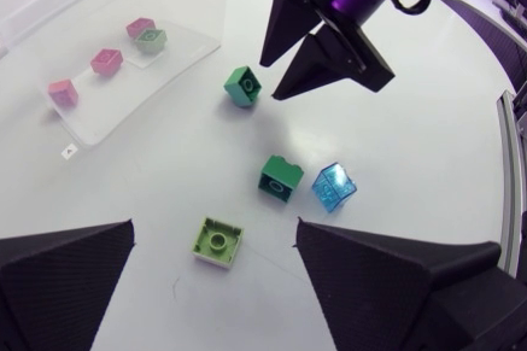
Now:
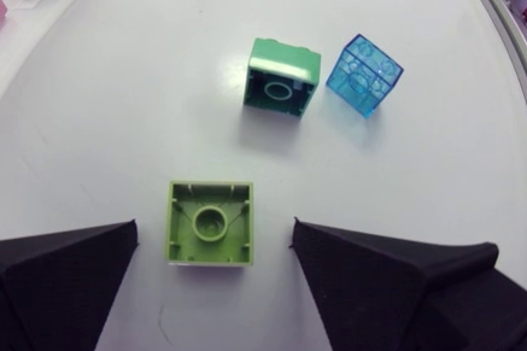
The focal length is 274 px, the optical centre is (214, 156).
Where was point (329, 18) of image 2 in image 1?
[335, 141]
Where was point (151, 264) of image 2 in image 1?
[181, 251]
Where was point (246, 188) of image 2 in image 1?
[239, 230]
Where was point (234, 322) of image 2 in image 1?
[212, 297]
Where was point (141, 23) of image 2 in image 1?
[215, 115]
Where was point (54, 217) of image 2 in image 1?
[135, 215]
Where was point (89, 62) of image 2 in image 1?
[178, 131]
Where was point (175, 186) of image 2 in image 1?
[207, 219]
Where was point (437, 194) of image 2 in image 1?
hidden
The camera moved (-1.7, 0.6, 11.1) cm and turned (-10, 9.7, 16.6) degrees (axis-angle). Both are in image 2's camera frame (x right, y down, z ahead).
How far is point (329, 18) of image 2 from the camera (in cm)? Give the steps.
In image 1: (335, 141)
Lens distortion: too large to triangulate
Estimated depth ≈ 16.5 cm
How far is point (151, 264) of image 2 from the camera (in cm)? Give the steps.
In image 1: (181, 251)
Lens distortion: too large to triangulate
Estimated depth ≈ 11.3 cm
